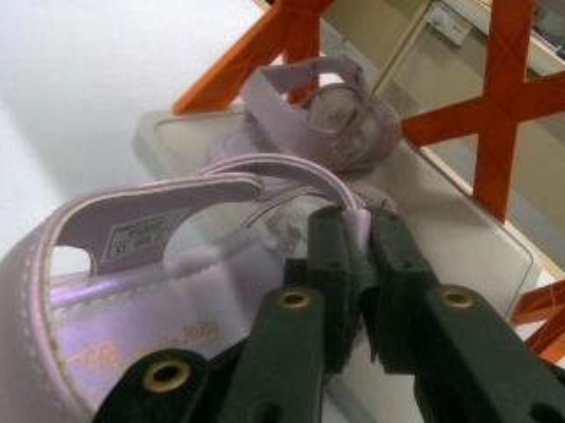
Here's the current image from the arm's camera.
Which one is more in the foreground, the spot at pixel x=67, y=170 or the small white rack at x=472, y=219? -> the spot at pixel x=67, y=170
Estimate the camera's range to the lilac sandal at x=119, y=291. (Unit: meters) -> 0.144 m
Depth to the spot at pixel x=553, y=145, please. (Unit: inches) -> 51.2 in
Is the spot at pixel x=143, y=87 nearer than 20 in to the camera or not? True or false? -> true
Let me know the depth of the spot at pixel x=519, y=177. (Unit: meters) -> 1.414 m
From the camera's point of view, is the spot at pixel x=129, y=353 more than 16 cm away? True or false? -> false
